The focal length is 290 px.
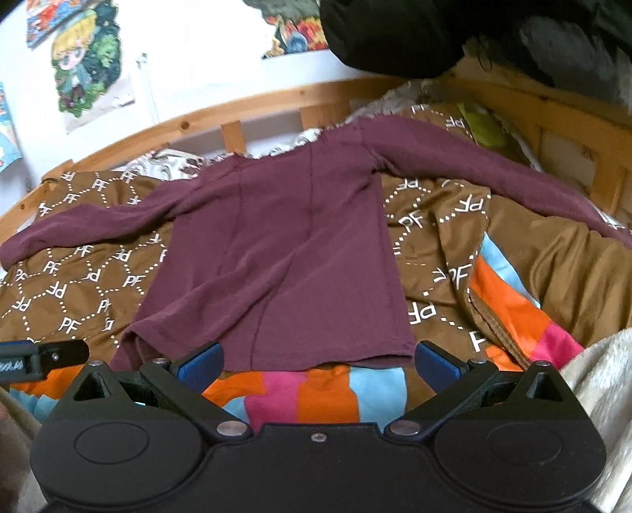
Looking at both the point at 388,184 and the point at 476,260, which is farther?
the point at 388,184

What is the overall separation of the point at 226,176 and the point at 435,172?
14.35 inches

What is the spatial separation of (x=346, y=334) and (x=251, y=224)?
26.6cm

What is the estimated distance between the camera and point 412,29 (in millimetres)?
284

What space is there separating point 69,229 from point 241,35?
574 mm

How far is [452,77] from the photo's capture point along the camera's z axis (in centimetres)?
43.1

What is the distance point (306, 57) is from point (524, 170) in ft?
1.77

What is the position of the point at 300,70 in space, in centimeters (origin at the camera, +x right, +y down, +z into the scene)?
(-4.8, -48.6, 59.3)

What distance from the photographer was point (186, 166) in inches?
23.53

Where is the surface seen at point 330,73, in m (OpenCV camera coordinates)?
(0.023, -0.483, 0.600)

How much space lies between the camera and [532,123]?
357 mm

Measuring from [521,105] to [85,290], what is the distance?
0.84 m

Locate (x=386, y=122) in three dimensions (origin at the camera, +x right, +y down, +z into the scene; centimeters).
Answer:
(10.6, -24.2, 42.7)

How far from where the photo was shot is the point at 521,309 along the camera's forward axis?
0.23 metres

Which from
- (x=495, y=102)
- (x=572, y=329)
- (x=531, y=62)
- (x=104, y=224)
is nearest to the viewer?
(x=572, y=329)

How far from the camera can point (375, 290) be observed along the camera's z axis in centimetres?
32.5

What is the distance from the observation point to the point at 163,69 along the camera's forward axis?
0.54 meters

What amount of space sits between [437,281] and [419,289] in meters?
0.02

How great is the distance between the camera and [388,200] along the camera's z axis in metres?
0.42

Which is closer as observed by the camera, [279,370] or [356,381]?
[356,381]

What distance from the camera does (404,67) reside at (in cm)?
38.1

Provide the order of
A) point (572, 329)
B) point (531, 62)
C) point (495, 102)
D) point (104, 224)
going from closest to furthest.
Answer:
point (572, 329) < point (531, 62) < point (495, 102) < point (104, 224)

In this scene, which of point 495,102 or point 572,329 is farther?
point 495,102
